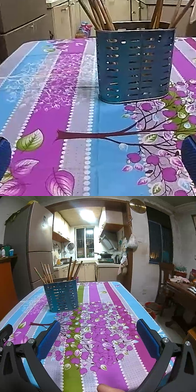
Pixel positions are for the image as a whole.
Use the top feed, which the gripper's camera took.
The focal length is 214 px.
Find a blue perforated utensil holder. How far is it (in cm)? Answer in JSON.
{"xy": [136, 66], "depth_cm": 38.2}
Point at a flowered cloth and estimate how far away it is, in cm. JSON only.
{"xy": [61, 185], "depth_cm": 24.4}
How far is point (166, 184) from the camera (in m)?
0.234
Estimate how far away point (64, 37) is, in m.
2.290
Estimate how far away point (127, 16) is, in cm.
318.4
